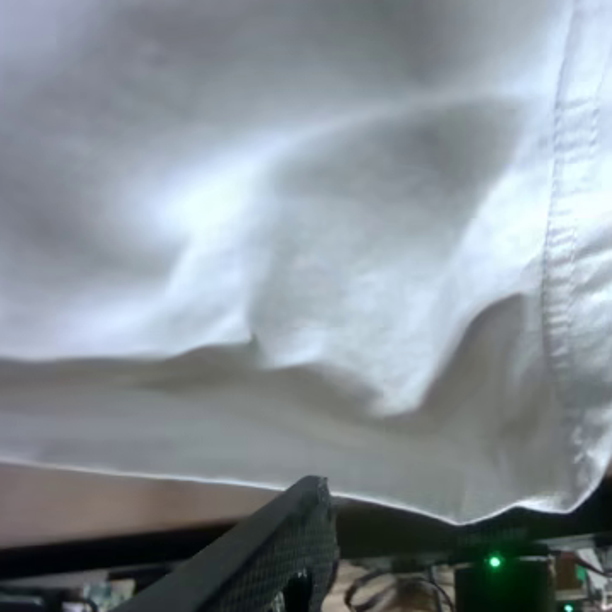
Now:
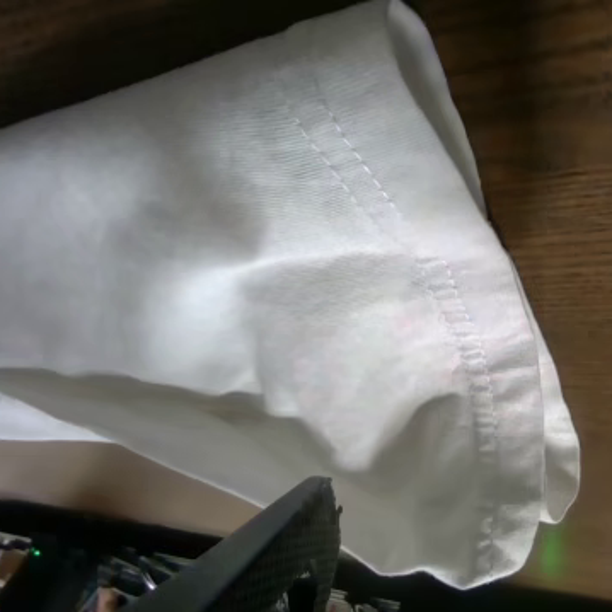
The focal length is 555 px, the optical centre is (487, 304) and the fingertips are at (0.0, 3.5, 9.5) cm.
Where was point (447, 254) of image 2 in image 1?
[604, 94]
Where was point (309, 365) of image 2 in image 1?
[373, 283]
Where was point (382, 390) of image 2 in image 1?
[453, 303]
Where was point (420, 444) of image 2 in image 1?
[479, 364]
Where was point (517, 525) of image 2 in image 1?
[604, 429]
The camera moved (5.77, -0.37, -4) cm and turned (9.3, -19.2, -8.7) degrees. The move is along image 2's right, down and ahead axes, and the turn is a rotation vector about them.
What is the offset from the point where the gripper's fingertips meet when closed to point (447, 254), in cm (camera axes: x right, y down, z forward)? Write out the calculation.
Match in image 1: (604, 94)
Lens distortion: small
With the camera's turn undone = (604, 94) rotated by (-9.3, 19.2, 8.7) degrees = (839, 206)
Shift in x = 839 - 447 = 392 px
Pixels from centre = 839 - 487 = 352 px
Depth = (focal length * move right - pixels from centre * move ahead) / shift = (555 * 5.77 - 352 * (-4)) / 392 = (3202.35 - (-1408)) / 392 = 4610.35 / 392 = 11.8 cm
Right of the camera = (x - centre x) * depth / focal length = (447 - 487) * 11.8 / 555 = -0.9 cm
Down from the camera = (y - centre y) * depth / focal length = (254 - 304) * 11.8 / 555 = -1.1 cm
From the fingertips = (right, down, depth) - fingertips = (-0.9, -1.1, 11.8) - (0.0, 3.5, 9.5) = (-0.9, -4.6, 2.3) cm
Would closing now pinch that exact spot? no
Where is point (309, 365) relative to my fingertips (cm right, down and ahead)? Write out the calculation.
Match in image 1: (373, 283)
Lens distortion: small
With the camera's turn undone = (373, 283) rotated by (-9.3, 19.2, 8.7) degrees = (558, 371)
Shift in x = 558 - 309 = 249 px
Pixels from centre = 558 - 487 = 71 px
Depth = (focal length * move right - pixels from centre * move ahead) / shift = (555 * 5.77 - 71 * (-4)) / 249 = (3202.35 - (-284)) / 249 = 3486.35 / 249 = 14.0 cm
Right of the camera = (x - centre x) * depth / focal length = (309 - 487) * 14.0 / 555 = -4.5 cm
Down from the camera = (y - centre y) * depth / focal length = (365 - 304) * 14.0 / 555 = 1.5 cm
From the fingertips = (right, down, depth) - fingertips = (-4.5, 1.5, 14.0) - (0.0, 3.5, 9.5) = (-4.5, -2.0, 4.5) cm
Would closing now pinch that exact spot? no
